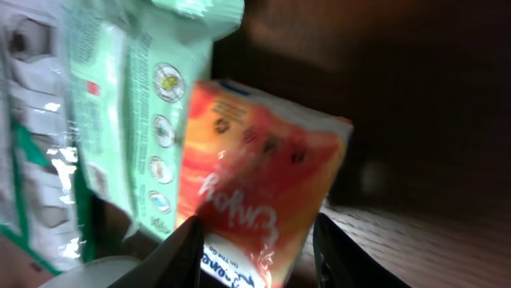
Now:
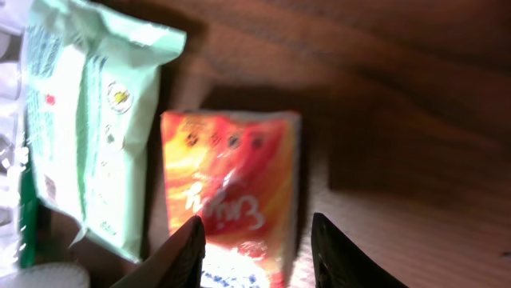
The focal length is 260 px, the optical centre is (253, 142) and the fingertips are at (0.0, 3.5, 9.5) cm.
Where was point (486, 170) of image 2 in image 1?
out of view
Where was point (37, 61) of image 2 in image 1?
[77, 46]
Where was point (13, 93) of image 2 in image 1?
[58, 86]
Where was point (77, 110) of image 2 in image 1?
[121, 98]
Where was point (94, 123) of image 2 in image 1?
[142, 113]
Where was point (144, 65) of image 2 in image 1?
[196, 41]
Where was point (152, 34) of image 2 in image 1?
[204, 2]
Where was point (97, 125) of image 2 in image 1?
[144, 114]
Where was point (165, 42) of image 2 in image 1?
[220, 11]
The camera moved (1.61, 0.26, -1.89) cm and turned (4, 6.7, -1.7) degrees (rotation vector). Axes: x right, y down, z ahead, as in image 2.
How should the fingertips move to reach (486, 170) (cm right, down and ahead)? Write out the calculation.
In image 1: out of view, so can't triangulate
Estimated depth ~ 9.2 cm
Right of the camera = (x - centre x) * depth / focal length = (486 - 253) * 9.2 / 260 = 8.2 cm
Down from the camera = (y - centre y) * depth / focal length = (170 - 142) * 9.2 / 260 = 1.0 cm
Offset = (right, down, depth) - fingertips = (8.2, 1.0, 9.2) - (0.0, 3.5, 9.5) = (8.2, -2.5, -0.3) cm
Between the fingers? no
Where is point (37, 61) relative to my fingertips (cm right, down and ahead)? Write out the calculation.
In image 1: (77, 46)
Lens distortion: small
With the camera's turn undone = (77, 46) rotated by (-4, -6.7, 1.7) degrees = (37, 53)
Disparity in y = 53 - 61 = -8 px, too small to triangulate
Estimated depth ~ 12.3 cm
Right of the camera ~ -10.4 cm
Down from the camera ~ -3.9 cm
Offset = (right, down, depth) - fingertips = (-10.4, -3.9, 12.3) - (0.0, 3.5, 9.5) = (-10.4, -7.4, 2.8) cm
Between the fingers? no
